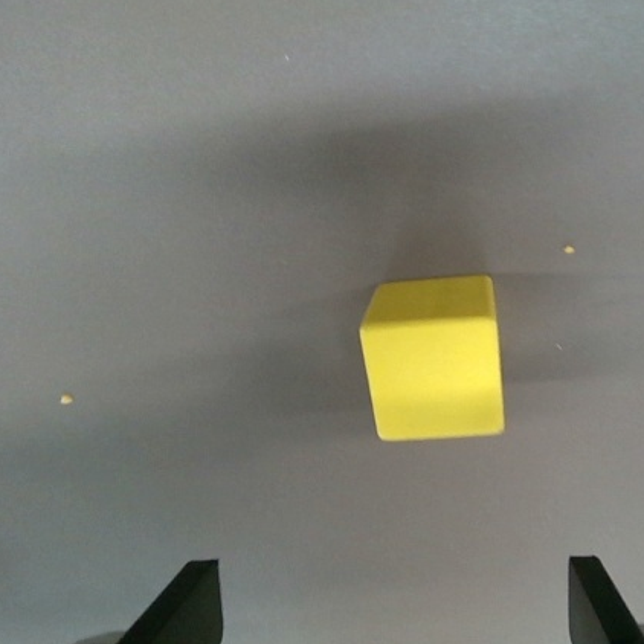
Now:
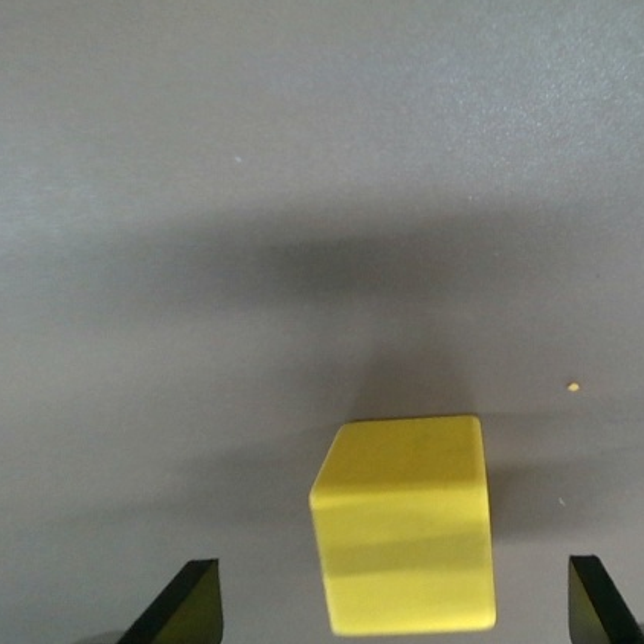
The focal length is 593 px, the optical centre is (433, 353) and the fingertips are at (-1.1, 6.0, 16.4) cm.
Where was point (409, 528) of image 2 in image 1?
[436, 354]
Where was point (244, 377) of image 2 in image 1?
[298, 247]
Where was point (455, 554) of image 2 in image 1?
[473, 375]
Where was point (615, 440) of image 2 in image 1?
[605, 296]
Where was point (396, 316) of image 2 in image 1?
[421, 192]
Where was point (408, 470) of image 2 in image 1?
[434, 311]
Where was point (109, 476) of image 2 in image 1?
[191, 333]
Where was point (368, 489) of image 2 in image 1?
[405, 324]
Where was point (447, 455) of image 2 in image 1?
[466, 300]
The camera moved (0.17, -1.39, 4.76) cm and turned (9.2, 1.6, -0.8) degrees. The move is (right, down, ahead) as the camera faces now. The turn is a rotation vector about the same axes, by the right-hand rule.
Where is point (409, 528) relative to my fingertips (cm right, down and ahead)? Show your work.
In image 1: (436, 354)
Lens distortion: small
Without the rotation = (436, 354) rotated by (-9.2, -1.6, 0.8) degrees = (419, 450)
Disparity in y = 450 - 528 = -78 px
Pixels from centre = 450 - 353 = 97 px
Depth = (focal length * move down - pixels from centre * move ahead) / disparity = (593 * (-1.39) - 97 * 4.76) / (-78) = (-824.27 - 461.72) / (-78) = -1285.99 / (-78) = 16.5 cm
Right of the camera = (x - centre x) * depth / focal length = (409 - 433) * 16.5 / 593 = -0.7 cm
Down from the camera = (y - centre y) * depth / focal length = (528 - 353) * 16.5 / 593 = 4.9 cm
Offset = (right, down, depth) - fingertips = (-0.7, 4.9, 16.5) - (-1.1, 6.0, 16.4) = (0.4, -1.1, 0.1) cm
Is that point where the fingertips would close? maybe
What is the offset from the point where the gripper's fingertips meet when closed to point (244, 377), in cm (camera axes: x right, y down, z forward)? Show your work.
In image 1: (298, 247)
Lens distortion: small
Without the rotation = (298, 247) rotated by (-9.2, -1.6, 0.8) degrees = (284, 341)
Disparity in x = 284 - 244 = 40 px
Pixels from centre = 284 - 433 = -149 px
Depth = (focal length * move right - pixels from centre * move ahead) / disparity = (593 * 0.17 - (-149) * 4.76) / 40 = (100.81 - (-709.24)) / 40 = 810.05 / 40 = 20.3 cm
Right of the camera = (x - centre x) * depth / focal length = (244 - 433) * 20.3 / 593 = -6.5 cm
Down from the camera = (y - centre y) * depth / focal length = (377 - 353) * 20.3 / 593 = 0.8 cm
Offset = (right, down, depth) - fingertips = (-6.5, 0.8, 20.3) - (-1.1, 6.0, 16.4) = (-5.4, -5.2, 3.9) cm
Is that point where the fingertips would close? no
